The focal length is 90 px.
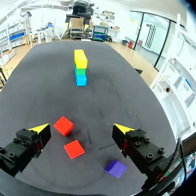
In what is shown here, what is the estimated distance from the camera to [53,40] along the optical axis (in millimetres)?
2766

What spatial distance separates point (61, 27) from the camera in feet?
8.882

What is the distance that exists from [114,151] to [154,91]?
1602mm

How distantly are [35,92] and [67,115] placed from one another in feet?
0.462

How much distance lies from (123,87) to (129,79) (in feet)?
0.254

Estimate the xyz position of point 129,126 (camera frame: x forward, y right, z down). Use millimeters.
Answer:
(226, 92, 80)

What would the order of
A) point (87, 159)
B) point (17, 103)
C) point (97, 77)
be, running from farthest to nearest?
point (97, 77) → point (17, 103) → point (87, 159)

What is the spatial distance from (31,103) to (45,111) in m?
0.058

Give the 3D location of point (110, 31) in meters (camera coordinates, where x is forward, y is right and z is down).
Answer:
(3.638, 0.864, -3.590)

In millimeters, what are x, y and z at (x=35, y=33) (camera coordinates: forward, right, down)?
(1269, -1496, -1643)

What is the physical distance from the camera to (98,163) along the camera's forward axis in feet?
0.494

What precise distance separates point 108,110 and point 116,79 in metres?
0.162

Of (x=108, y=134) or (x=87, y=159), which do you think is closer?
(x=87, y=159)

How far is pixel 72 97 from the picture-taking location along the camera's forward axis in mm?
246

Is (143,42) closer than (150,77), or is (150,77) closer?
(150,77)

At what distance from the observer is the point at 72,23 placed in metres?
2.595

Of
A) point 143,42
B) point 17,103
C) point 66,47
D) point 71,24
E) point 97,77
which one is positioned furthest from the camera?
point 143,42

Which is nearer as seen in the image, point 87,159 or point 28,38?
point 87,159

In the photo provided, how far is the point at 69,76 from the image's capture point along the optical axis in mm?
302

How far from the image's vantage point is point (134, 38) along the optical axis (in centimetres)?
367.5

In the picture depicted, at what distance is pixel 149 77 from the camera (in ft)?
7.141

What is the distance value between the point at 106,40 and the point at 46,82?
460.1cm

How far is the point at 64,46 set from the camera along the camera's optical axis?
1.633 ft
